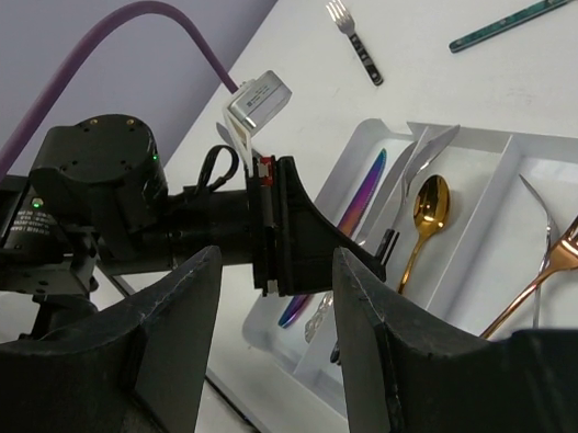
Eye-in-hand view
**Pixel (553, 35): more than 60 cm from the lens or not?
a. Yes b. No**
b. No

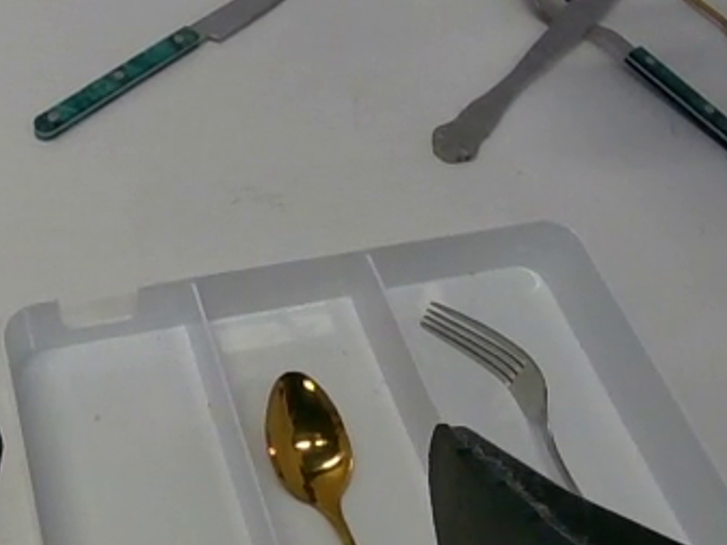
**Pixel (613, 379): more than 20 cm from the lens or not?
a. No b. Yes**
b. Yes

